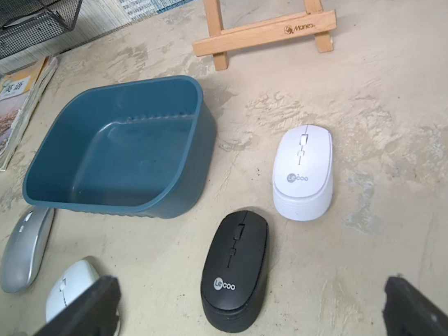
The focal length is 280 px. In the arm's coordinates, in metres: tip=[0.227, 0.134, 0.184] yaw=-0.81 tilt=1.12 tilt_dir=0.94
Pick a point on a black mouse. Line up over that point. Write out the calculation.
Black mouse: at (235, 267)
Going straight down, the gripper lands at: (324, 329)
Gap right in the image ≈ -0.069 m
Gap up in the image ≈ 0.044 m
Image right, in the arm's axes = (cos(yaw), sin(yaw)) = (cos(-0.81), sin(-0.81)) = (0.689, -0.724)
Image up, in the arm's axes = (-sin(yaw), cos(yaw)) = (0.724, 0.689)
Move = gap right × image right + gap up × image up = -0.069 × (0.689, -0.724) + 0.044 × (0.724, 0.689) = (-0.016, 0.080) m
Goal = tip + move = (0.227, 0.134) + (-0.016, 0.080) = (0.211, 0.214) m
Distance to move = √((-0.016)² + 0.080²) = 0.082 m
Lined up before the move (within 0.02 m)? 0.082 ≥ 0.02, so no
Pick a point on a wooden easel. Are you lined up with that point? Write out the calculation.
Wooden easel: at (314, 22)
Going straight down, the gripper lands at: (324, 329)
Gap right in the image ≈ 0.039 m (as if seen from straight overhead; perspective puts the point's pixel left of the landing spot)
Gap up in the image ≈ 0.285 m
Image right, in the arm's axes = (cos(yaw), sin(yaw)) = (cos(-0.81), sin(-0.81)) = (0.689, -0.724)
Image up, in the arm's axes = (-sin(yaw), cos(yaw)) = (0.724, 0.689)
Move = gap right × image right + gap up × image up = 0.039 × (0.689, -0.724) + 0.285 × (0.724, 0.689) = (0.233, 0.168) m
Goal = tip + move = (0.227, 0.134) + (0.233, 0.168) = (0.460, 0.302) m
Distance to move = √(0.233² + 0.168²) = 0.287 m
Lined up (within 0.02 m)? 0.287 ≥ 0.02, so no
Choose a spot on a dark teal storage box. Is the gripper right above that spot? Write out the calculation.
Dark teal storage box: at (122, 156)
Going straight down, the gripper lands at: (324, 329)
Gap right in the image ≈ -0.263 m
Gap up in the image ≈ 0.204 m
Image right, in the arm's axes = (cos(yaw), sin(yaw)) = (cos(-0.81), sin(-0.81)) = (0.689, -0.724)
Image up, in the arm's axes = (-sin(yaw), cos(yaw)) = (0.724, 0.689)
Move = gap right × image right + gap up × image up = -0.263 × (0.689, -0.724) + 0.204 × (0.724, 0.689) = (-0.034, 0.331) m
Goal = tip + move = (0.227, 0.134) + (-0.034, 0.331) = (0.193, 0.465) m
Distance to move = √((-0.034)² + 0.331²) = 0.333 m
Lined up (within 0.02 m)? 0.333 ≥ 0.02, so no
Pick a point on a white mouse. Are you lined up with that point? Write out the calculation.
White mouse: at (303, 159)
Going straight down, the gripper lands at: (324, 329)
Gap right in the image ≈ 0.002 m
Gap up in the image ≈ 0.134 m
Image right, in the arm's axes = (cos(yaw), sin(yaw)) = (cos(-0.81), sin(-0.81)) = (0.689, -0.724)
Image up, in the arm's axes = (-sin(yaw), cos(yaw)) = (0.724, 0.689)
Move = gap right × image right + gap up × image up = 0.002 × (0.689, -0.724) + 0.134 × (0.724, 0.689) = (0.098, 0.091) m
Goal = tip + move = (0.227, 0.134) + (0.098, 0.091) = (0.325, 0.225) m
Distance to move = √(0.098² + 0.091²) = 0.134 m
Lined up (within 0.02 m)? 0.134 ≥ 0.02, so no
